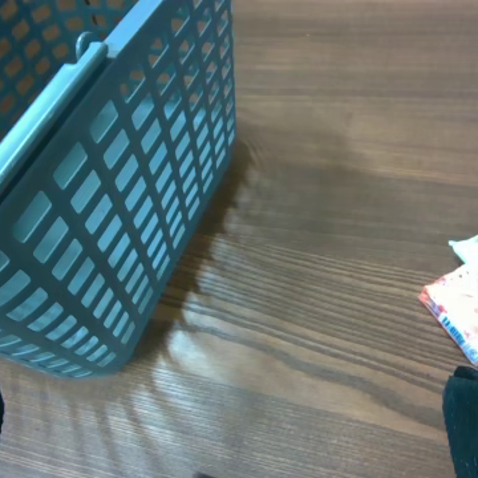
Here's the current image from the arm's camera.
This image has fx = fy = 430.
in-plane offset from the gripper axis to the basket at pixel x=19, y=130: 0.089 m to the left; 0.033 m up
